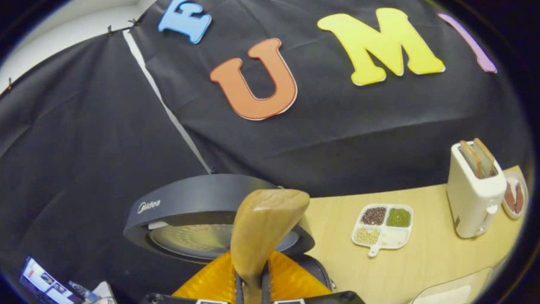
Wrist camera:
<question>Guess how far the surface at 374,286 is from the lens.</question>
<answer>26.1 cm or so.</answer>
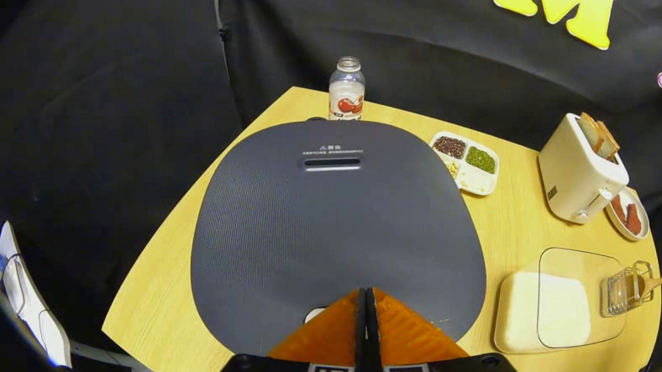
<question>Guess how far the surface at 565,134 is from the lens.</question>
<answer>35.9 cm or so.</answer>
